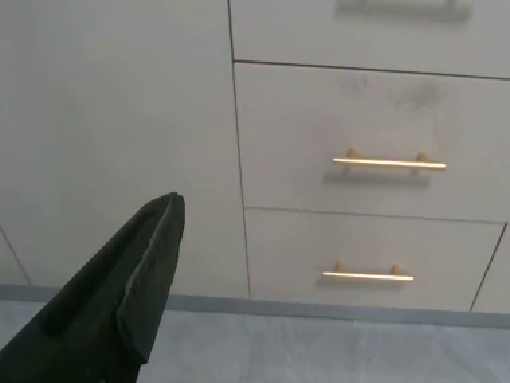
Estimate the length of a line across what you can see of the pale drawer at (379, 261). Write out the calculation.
Actual size ≈ 42.6 cm
Edge pixels: (249, 254), (484, 268)
Apparent size = √((484 - 249)² + (268 - 254)²) = 235 px
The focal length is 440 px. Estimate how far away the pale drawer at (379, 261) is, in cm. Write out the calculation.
Distance from the camera = focal length × actual size / apparent size = 440 × 42.6 / 235 = 79.8 cm
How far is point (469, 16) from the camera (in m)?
0.514
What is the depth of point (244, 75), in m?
0.554
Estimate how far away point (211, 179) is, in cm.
66.3
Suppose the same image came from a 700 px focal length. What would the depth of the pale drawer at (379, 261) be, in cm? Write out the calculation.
Distance from the camera = focal length × actual size / apparent size = 700 × 42.6 / 235 = 126.9 cm
